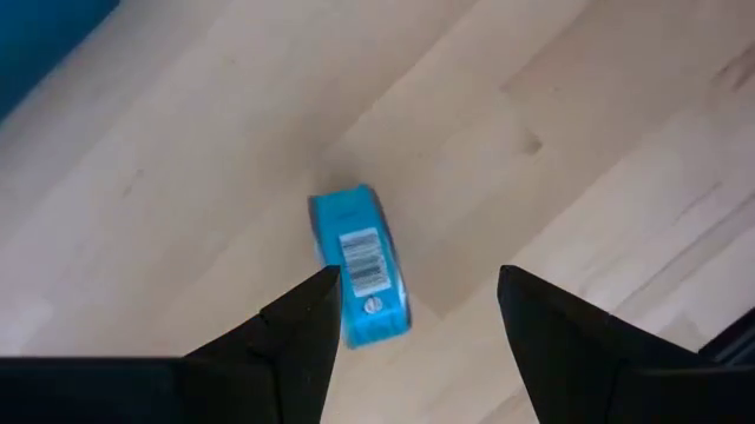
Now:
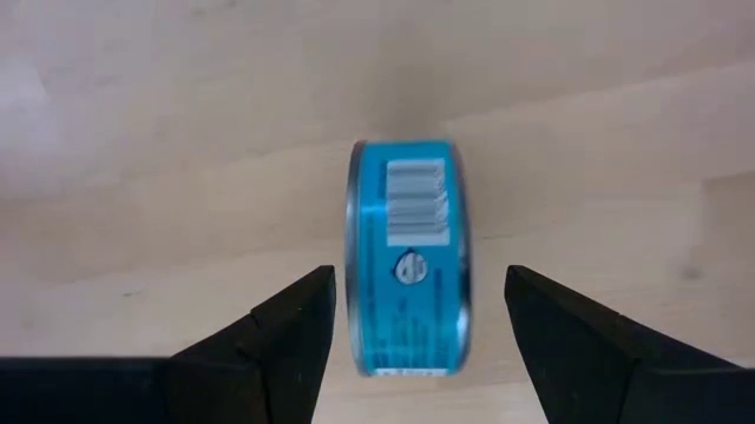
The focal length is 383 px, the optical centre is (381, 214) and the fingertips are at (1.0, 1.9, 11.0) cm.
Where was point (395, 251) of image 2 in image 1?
[362, 299]
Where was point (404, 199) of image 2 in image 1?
[357, 264]
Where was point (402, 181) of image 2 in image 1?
[353, 253]
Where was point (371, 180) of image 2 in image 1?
[331, 250]
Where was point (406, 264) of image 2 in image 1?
[369, 304]
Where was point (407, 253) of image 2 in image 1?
[369, 298]
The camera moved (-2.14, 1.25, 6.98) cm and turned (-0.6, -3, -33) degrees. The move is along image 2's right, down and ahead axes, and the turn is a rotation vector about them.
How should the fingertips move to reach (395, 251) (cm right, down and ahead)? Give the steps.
In image 1: (362, 299)
Lens distortion: small
With the camera's turn undone = (362, 299) rotated by (0.6, 3, 33) degrees = (339, 276)
Disparity in x = 339 - 395 = -56 px
Pixels from centre = 339 - 381 = -42 px
Depth = (focal length * move right - pixels from centre * move ahead) / disparity = (383 * (-2.14) - (-42) * 6.98) / (-56) = (-819.62 - (-293.16)) / (-56) = -526.46 / (-56) = 9.4 cm
Right of the camera = (x - centre x) * depth / focal length = (395 - 381) * 9.4 / 383 = 0.3 cm
Down from the camera = (y - centre y) * depth / focal length = (251 - 214) * 9.4 / 383 = 0.9 cm
Offset = (right, down, depth) - fingertips = (0.3, 0.9, 9.4) - (1.0, 1.9, 11.0) = (-0.7, -1.0, -1.6) cm
Would the fingertips close on that exact spot? maybe
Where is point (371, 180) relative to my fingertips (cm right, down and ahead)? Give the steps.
In image 1: (331, 250)
Lens distortion: small
With the camera's turn undone = (331, 250) rotated by (0.6, 3, 33) degrees = (340, 219)
Disparity in y = 219 - 180 = 39 px
Pixels from centre = 219 - 214 = 5 px
Depth = (focal length * move down - pixels from centre * move ahead) / disparity = (383 * 1.25 - 5 * 6.98) / 39 = (478.75 - 34.9) / 39 = 443.85 / 39 = 11.4 cm
Right of the camera = (x - centre x) * depth / focal length = (371 - 381) * 11.4 / 383 = -0.3 cm
Down from the camera = (y - centre y) * depth / focal length = (180 - 214) * 11.4 / 383 = -1.0 cm
Offset = (right, down, depth) - fingertips = (-0.3, -1.0, 11.4) - (1.0, 1.9, 11.0) = (-1.3, -2.9, 0.4) cm
Would the fingertips close on that exact spot? no
